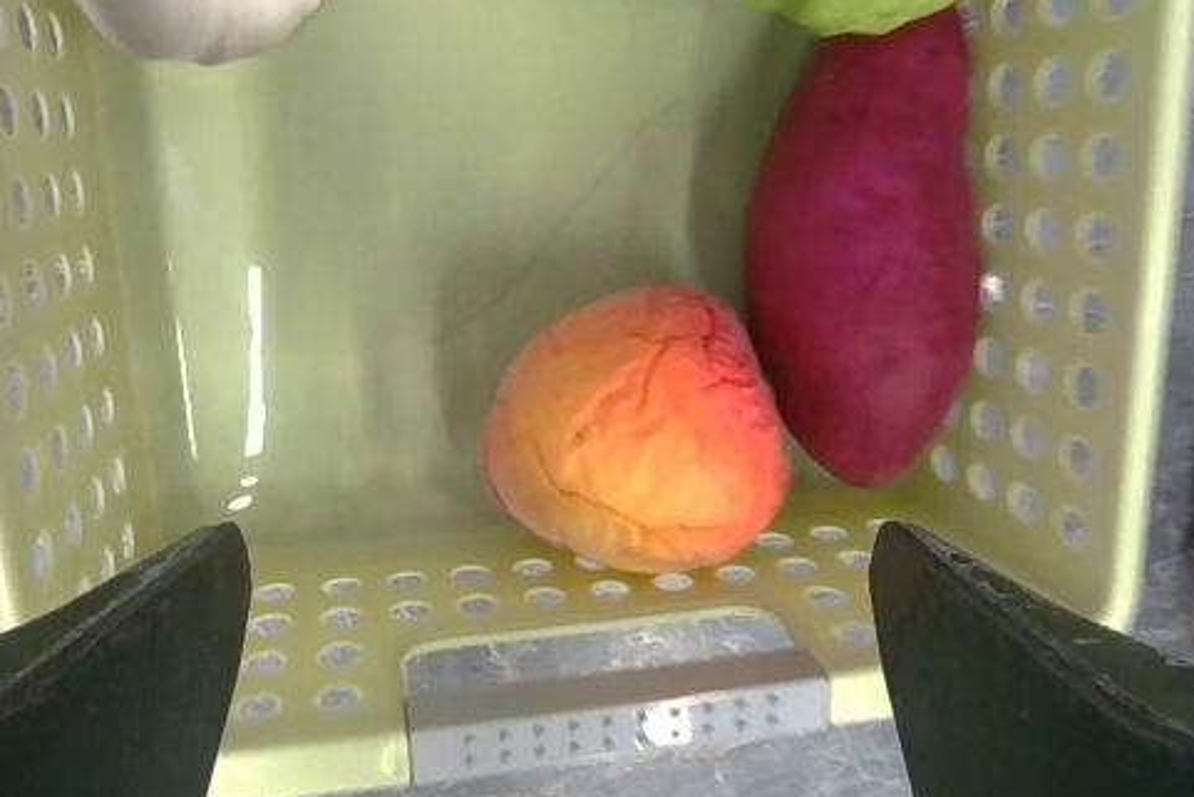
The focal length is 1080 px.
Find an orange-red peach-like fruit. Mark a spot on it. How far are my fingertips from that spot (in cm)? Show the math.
Where the fingertips would meet: at (559, 547), depth ≈ 14.9 cm
Orange-red peach-like fruit: at (631, 433), depth ≈ 20.8 cm
Forward = object depth − fingertip depth = 20.8 − 14.9 = 5.9 cm
Right of the fingertips ≈ 1.3 cm
Down from the fingertips ≈ -1.5 cm
Straight-line distance = √(forward² + right² + down²) = √(5.9² + 1.3² + (-1.5)²) = 6.2 cm
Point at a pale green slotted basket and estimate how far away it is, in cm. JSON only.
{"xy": [251, 254], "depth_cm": 24.2}
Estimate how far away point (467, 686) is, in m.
0.203
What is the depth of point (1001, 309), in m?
0.235
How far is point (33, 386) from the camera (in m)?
0.184
